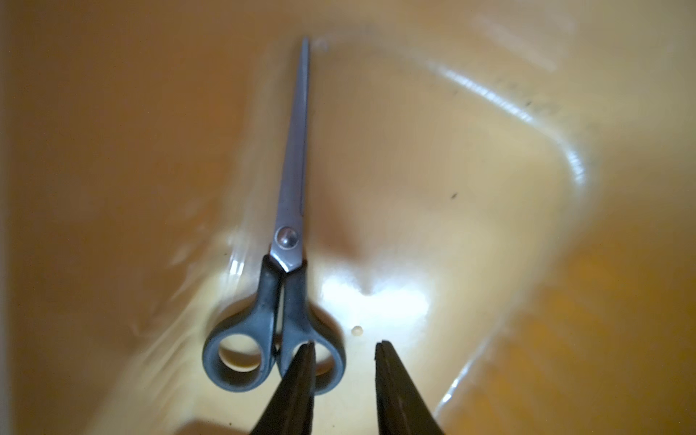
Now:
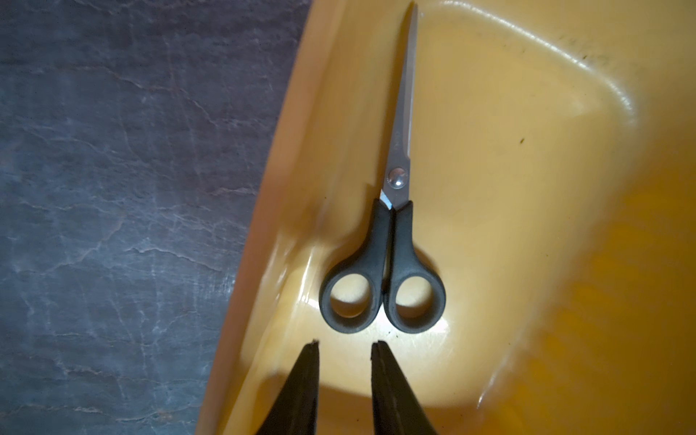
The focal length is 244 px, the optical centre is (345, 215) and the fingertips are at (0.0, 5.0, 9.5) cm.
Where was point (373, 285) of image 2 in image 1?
[262, 346]
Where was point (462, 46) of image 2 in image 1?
[379, 84]
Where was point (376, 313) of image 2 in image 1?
[268, 373]
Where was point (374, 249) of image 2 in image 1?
[261, 310]
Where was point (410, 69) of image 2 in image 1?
[300, 113]
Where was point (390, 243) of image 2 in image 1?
[281, 305]
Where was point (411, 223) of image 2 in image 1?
[305, 285]
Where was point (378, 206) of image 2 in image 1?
[266, 266]
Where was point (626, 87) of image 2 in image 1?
[577, 140]
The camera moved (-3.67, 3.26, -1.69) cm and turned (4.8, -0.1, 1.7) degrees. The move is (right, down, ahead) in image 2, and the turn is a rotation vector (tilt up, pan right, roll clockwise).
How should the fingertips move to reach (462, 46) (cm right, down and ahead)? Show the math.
Same point in image 1: (379, 84)
Lens distortion: small
With the camera's turn undone = (379, 84) rotated by (-4.8, 0.1, -1.7) degrees = (375, 108)
Shift in x = 375 − 462 = -87 px
Pixels from centre = 375 − 345 = 30 px
Depth = (focal length × move right − pixels from centre × move ahead) / shift = (244 × (-3.67) − 30 × (-1.69)) / (-87) = (-895.48 − (-50.7)) / (-87) = -844.78 / (-87) = 9.7 cm
Right of the camera ≈ 4.7 cm
Down from the camera ≈ -6.3 cm
Offset = (right, down, depth) − fingertips = (4.7, -6.3, 9.7) − (0.0, 5.0, 9.5) = (4.7, -11.3, 0.2) cm
Between the fingers? no
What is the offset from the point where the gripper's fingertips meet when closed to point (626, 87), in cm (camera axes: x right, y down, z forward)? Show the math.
Same point in image 1: (577, 140)
Lens distortion: small
With the camera's turn undone = (577, 140) rotated by (-4.8, 0.1, -1.7) degrees = (571, 155)
Shift in y = 155 − 87 = 68 px
Pixels from centre = 155 − 215 = -60 px
Depth = (focal length × move down − pixels from centre × move ahead) / shift = (244 × 3.26 − (-60) × (-1.69)) / 68 = (795.44 − 101.4) / 68 = 694.04 / 68 = 10.2 cm
Right of the camera ≈ 11.8 cm
Down from the camera ≈ -5.0 cm
Offset = (right, down, depth) − fingertips = (11.8, -5.0, 10.2) − (0.0, 5.0, 9.5) = (11.8, -10.0, 0.7) cm
Between the fingers? no
